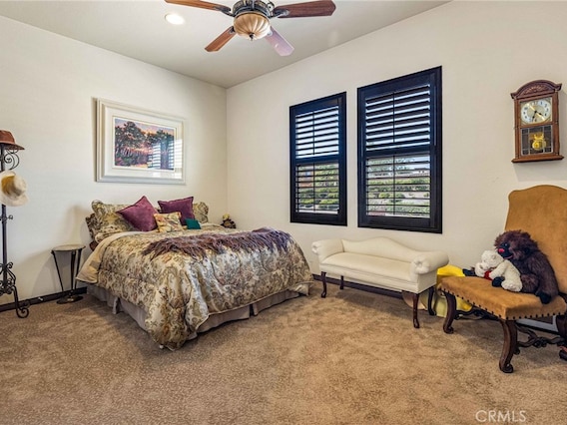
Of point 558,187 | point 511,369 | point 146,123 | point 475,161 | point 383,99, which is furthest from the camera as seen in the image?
point 146,123

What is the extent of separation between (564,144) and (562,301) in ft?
4.10

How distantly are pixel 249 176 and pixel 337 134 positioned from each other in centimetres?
173

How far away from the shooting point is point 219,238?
110 inches

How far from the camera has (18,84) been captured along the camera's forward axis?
316cm

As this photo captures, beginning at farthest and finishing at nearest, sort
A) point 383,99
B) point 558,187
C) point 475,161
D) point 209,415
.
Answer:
point 383,99, point 475,161, point 558,187, point 209,415

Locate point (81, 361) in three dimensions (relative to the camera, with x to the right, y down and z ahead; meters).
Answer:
(-1.39, 1.03, 2.05)

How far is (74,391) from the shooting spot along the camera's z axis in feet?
5.69

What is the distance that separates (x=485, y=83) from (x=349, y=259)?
2074 mm

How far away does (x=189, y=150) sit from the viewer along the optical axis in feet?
15.5

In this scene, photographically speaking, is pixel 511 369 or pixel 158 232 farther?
pixel 158 232

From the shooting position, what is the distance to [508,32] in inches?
104

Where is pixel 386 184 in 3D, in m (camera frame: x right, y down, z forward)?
(1.17, -0.32, 3.44)

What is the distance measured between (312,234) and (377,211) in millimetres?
998

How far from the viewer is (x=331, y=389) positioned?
1.76 meters

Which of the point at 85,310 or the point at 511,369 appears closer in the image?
the point at 511,369

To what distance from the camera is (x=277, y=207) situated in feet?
15.1

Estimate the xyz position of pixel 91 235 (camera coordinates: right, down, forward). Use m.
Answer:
(-2.37, 0.29, 3.67)

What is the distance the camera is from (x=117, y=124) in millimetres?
3877

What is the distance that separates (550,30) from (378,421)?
3176 millimetres

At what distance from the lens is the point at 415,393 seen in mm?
1718

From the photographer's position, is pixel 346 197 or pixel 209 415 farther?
pixel 346 197

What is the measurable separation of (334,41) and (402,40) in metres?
0.81
